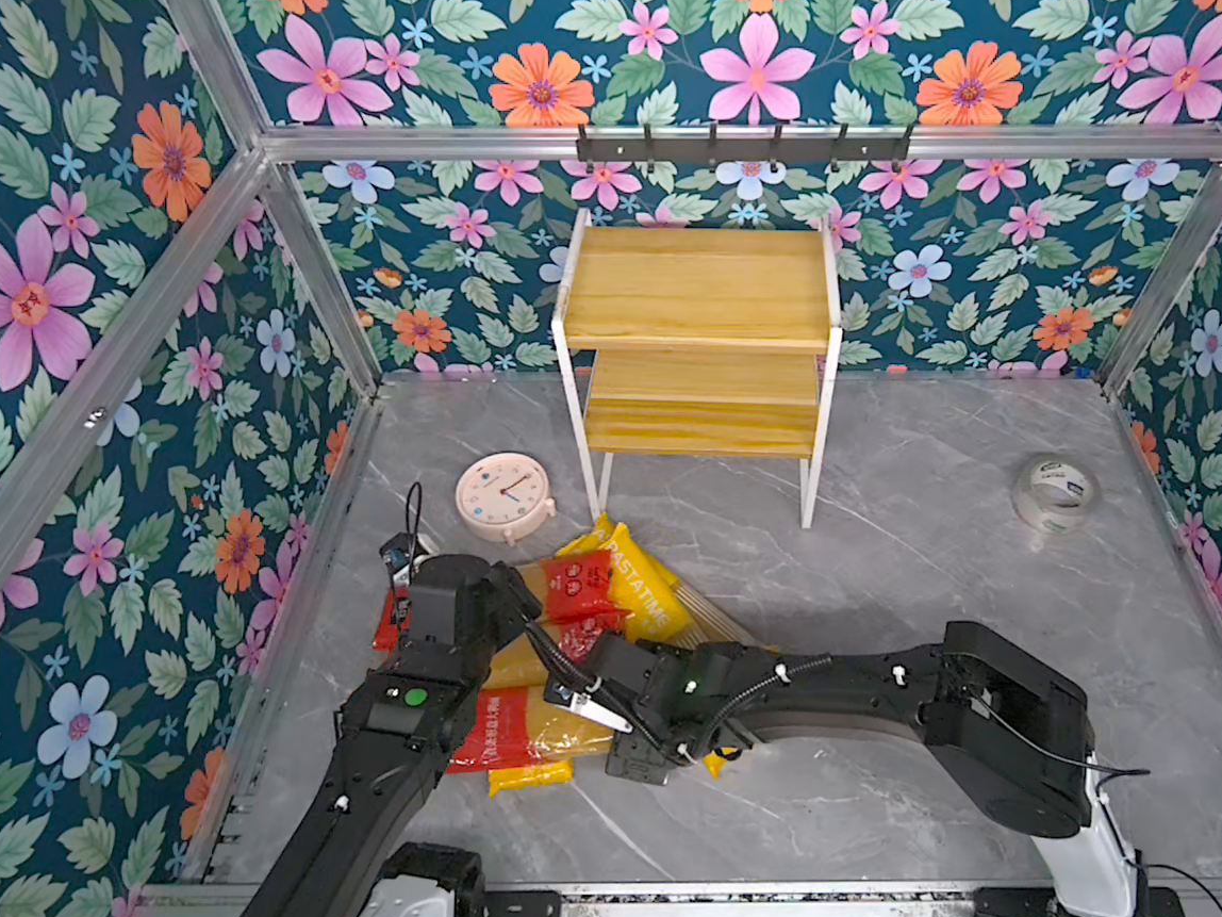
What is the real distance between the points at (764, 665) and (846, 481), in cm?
52.5
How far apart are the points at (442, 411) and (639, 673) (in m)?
0.674
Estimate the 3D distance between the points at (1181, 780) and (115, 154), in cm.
127.0
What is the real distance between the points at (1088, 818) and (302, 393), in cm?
106.0
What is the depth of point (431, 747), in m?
0.575
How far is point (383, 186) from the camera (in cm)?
101.1
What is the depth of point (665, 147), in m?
0.945
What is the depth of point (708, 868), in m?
0.806
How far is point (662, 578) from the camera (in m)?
0.962
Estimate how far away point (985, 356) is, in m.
1.246
